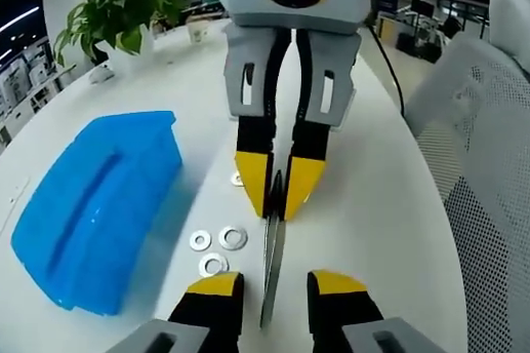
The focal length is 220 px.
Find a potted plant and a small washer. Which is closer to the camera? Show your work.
Potted plant: pixel (124, 36), depth ≈ 33.1 cm
Small washer: pixel (230, 230), depth ≈ 14.6 cm
Compare the depths: 14.6 < 33.1
Closer to the camera: small washer
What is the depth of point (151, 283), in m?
0.12
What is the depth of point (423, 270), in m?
0.12
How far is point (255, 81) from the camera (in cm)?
12.2
